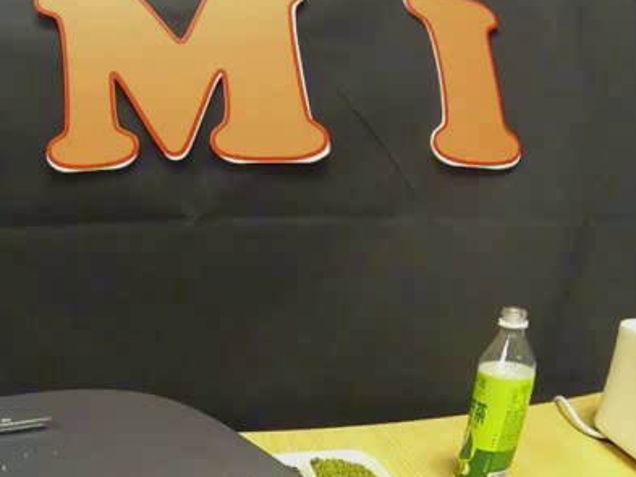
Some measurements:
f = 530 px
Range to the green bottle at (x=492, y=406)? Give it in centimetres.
48.2 centimetres
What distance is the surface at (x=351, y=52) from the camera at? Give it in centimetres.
63.4 centimetres
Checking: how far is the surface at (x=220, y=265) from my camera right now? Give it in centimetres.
61.3 centimetres
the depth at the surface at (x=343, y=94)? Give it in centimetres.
63.6 centimetres
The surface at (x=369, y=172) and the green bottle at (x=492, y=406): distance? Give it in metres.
0.333 metres
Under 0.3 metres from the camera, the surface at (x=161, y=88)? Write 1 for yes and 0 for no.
0
